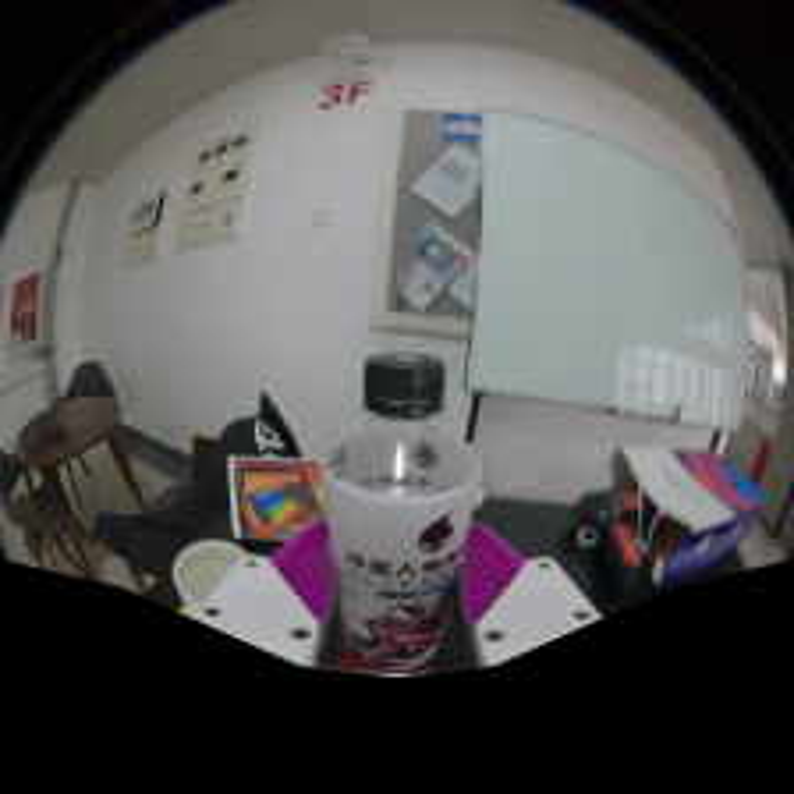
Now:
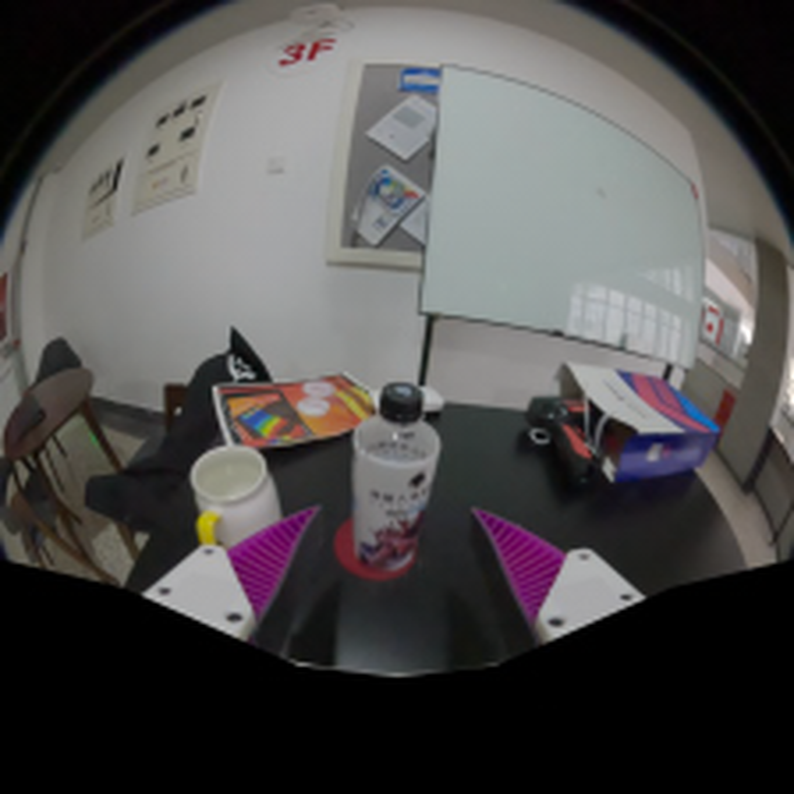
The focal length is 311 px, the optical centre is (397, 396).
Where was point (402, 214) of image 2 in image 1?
[450, 277]
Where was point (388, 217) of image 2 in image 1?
[435, 281]
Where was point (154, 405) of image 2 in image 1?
[185, 449]
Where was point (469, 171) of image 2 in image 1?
[518, 229]
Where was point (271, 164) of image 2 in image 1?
[315, 217]
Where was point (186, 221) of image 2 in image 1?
[228, 268]
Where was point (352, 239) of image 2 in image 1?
[398, 303]
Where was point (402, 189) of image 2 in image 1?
[449, 250]
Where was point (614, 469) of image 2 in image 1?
[663, 569]
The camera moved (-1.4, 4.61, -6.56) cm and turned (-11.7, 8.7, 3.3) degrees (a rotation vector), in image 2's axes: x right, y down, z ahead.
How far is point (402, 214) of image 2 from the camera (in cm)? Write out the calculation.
In image 1: (450, 277)
Lens distortion: too large to triangulate
Depth ≈ 106.3 cm
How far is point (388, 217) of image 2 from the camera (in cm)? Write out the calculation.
In image 1: (435, 281)
Lens distortion: too large to triangulate
Depth ≈ 107.0 cm
